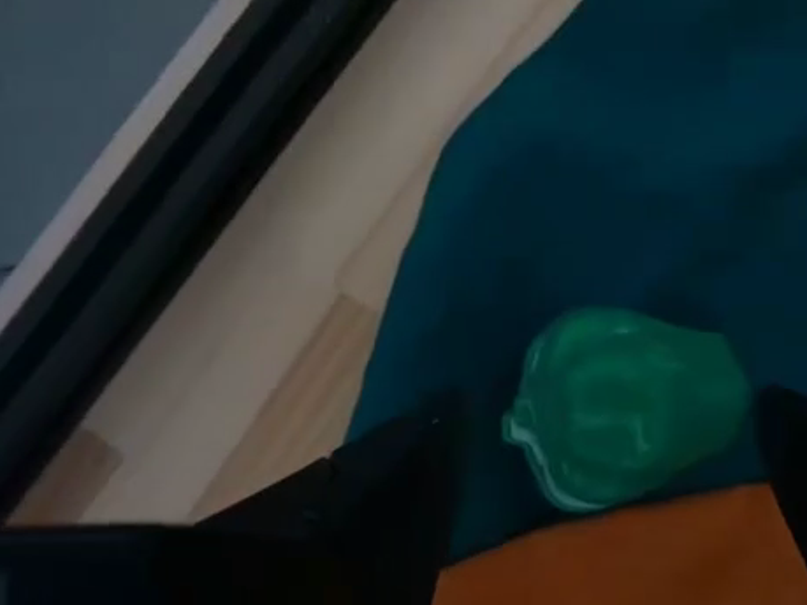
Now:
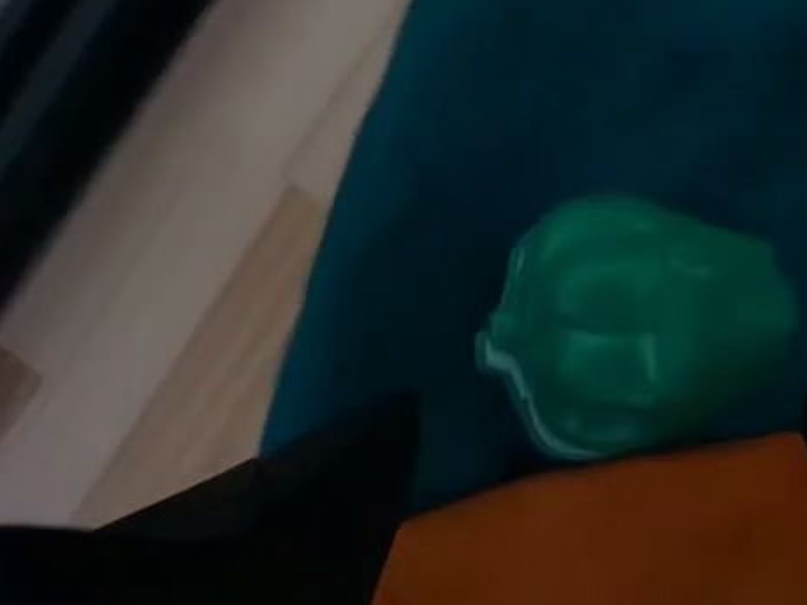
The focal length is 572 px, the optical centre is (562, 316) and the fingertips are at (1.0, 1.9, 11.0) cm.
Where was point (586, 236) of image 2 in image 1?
[585, 337]
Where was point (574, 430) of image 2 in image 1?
[579, 488]
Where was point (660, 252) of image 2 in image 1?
[641, 347]
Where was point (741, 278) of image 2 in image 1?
[702, 369]
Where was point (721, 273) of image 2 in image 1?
[689, 362]
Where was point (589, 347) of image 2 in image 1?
[591, 423]
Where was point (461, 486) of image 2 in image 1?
[488, 539]
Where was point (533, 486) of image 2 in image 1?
[545, 536]
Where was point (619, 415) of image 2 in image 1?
[613, 476]
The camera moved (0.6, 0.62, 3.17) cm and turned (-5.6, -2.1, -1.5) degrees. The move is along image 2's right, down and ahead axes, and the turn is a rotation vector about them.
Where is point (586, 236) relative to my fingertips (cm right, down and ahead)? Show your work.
Same point in image 1: (585, 337)
Lens distortion: small
Without the rotation = (585, 337) rotated by (5.6, 2.1, 1.5) degrees = (606, 282)
Shift in y = 282 - 236 = 46 px
Pixels from centre = 282 - 316 = -34 px
Depth = (focal length * move down - pixels from centre * move ahead) / shift = (572 * 0.62 - (-34) * 3.17) / 46 = (354.64 - (-107.78)) / 46 = 462.42 / 46 = 10.1 cm
Right of the camera = (x - centre x) * depth / focal length = (586 - 562) * 10.1 / 572 = 0.4 cm
Down from the camera = (y - centre y) * depth / focal length = (236 - 316) * 10.1 / 572 = -1.4 cm
From the fingertips = (right, down, depth) - fingertips = (0.4, -1.4, 10.1) - (1.0, 1.9, 11.0) = (-0.6, -3.3, -0.9) cm
If I closed now, would that point be between the fingertips? no
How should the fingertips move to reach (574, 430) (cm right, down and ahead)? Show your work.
Same point in image 1: (579, 488)
Lens distortion: small
Without the rotation = (579, 488) rotated by (5.6, 2.1, 1.5) degrees = (596, 429)
Shift in x = 596 - 574 = 22 px
Pixels from centre = 596 - 562 = 34 px
Depth = (focal length * move right - pixels from centre * move ahead) / shift = (572 * 0.6 - 34 * 3.17) / 22 = (343.2 - 107.78) / 22 = 235.42 / 22 = 10.7 cm
Right of the camera = (x - centre x) * depth / focal length = (574 - 562) * 10.7 / 572 = 0.2 cm
Down from the camera = (y - centre y) * depth / focal length = (430 - 316) * 10.7 / 572 = 2.1 cm
From the fingertips = (right, down, depth) - fingertips = (0.2, 2.1, 10.7) - (1.0, 1.9, 11.0) = (-0.8, 0.2, -0.3) cm
If I closed now, would that point be between the fingertips? yes
